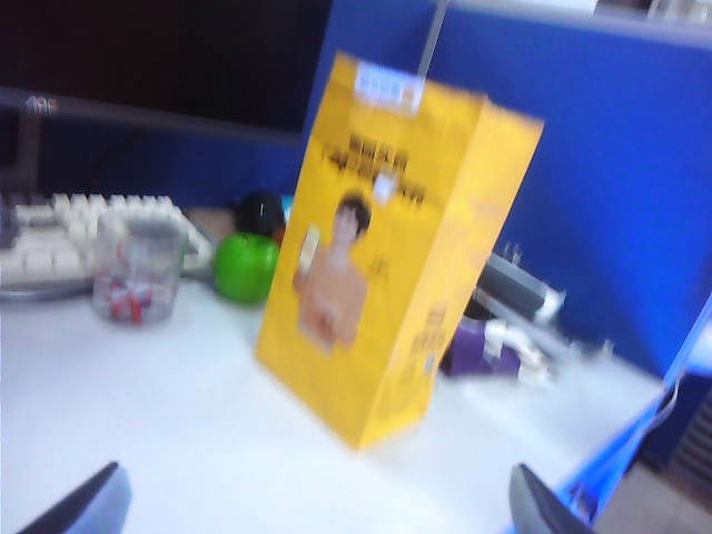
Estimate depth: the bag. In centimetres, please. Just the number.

37.4

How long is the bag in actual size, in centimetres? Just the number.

28.1

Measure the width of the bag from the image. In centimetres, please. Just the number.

16.8

